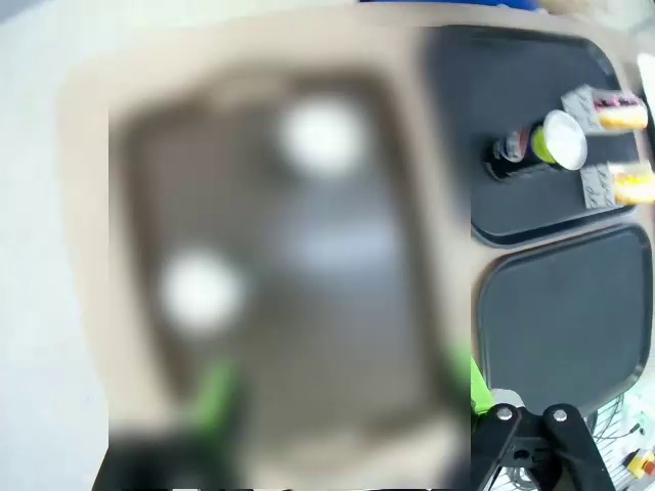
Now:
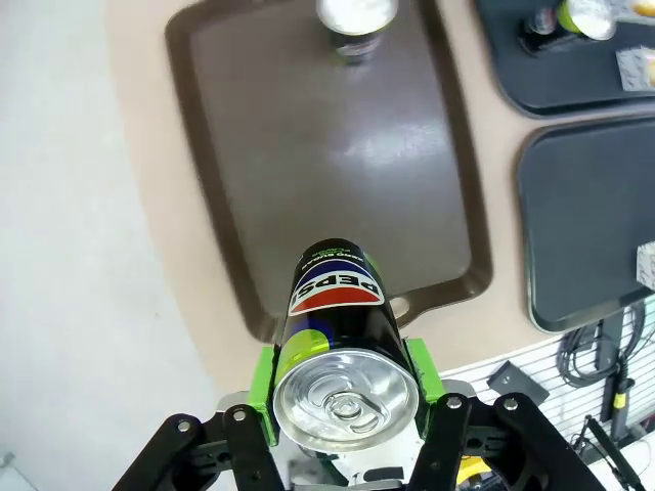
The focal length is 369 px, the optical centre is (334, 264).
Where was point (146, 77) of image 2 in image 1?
[97, 177]
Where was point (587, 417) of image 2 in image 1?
out of view
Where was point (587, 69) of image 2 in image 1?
[553, 190]
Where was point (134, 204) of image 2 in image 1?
[74, 314]
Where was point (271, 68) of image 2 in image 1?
[229, 186]
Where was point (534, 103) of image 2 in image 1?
[499, 232]
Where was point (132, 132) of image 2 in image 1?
[77, 236]
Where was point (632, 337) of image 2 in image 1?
hidden
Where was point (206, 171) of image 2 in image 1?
[151, 293]
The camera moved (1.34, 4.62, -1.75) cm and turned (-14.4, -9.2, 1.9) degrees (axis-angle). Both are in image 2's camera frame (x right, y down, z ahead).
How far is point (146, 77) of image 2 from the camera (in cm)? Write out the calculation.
Same point in image 1: (97, 177)
Lens distortion: too large to triangulate
Estimated depth ≈ 34.6 cm
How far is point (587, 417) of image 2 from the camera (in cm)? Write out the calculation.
Same point in image 1: out of view, so can't triangulate
Estimated depth ≈ 59.3 cm
